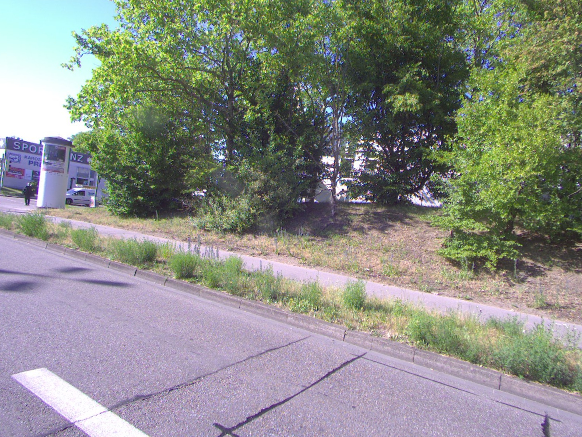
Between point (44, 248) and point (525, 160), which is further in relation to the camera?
point (44, 248)

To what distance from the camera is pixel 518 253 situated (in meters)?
8.91

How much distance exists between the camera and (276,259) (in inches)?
443

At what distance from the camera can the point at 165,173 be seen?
17077 mm

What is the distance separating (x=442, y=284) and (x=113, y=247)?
863 cm

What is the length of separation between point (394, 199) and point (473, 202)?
5.01 m

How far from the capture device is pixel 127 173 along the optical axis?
57.2 ft

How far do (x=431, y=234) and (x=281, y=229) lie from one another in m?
5.15

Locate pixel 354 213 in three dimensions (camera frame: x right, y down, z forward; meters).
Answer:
(2.56, -0.17, 14.49)

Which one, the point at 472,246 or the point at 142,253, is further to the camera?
the point at 472,246

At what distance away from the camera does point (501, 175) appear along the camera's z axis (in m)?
9.53

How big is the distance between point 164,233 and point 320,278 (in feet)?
26.9

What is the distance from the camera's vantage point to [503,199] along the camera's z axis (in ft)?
28.3

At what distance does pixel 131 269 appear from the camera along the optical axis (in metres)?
8.10

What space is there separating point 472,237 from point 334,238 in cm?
444

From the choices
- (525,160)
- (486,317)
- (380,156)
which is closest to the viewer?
(486,317)

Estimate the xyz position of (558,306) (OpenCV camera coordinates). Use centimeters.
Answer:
(574, 180, 748)

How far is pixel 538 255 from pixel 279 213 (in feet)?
29.1

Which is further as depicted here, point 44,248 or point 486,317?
point 44,248

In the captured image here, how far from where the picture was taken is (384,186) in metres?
15.3

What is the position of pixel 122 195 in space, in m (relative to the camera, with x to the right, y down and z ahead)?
(-7.66, -1.02, 16.97)

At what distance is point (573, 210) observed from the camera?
29.2ft

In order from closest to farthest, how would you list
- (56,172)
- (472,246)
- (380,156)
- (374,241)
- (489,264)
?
(489,264)
(472,246)
(374,241)
(380,156)
(56,172)
